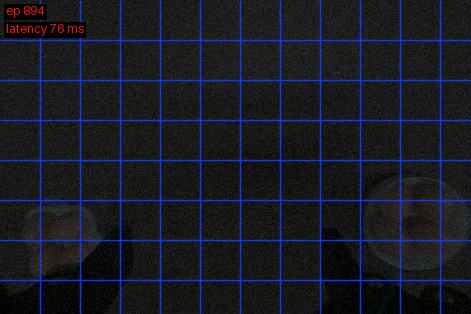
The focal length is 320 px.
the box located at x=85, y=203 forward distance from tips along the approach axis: 28.0 cm
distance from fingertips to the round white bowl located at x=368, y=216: 28.9 cm
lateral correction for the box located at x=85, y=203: Left
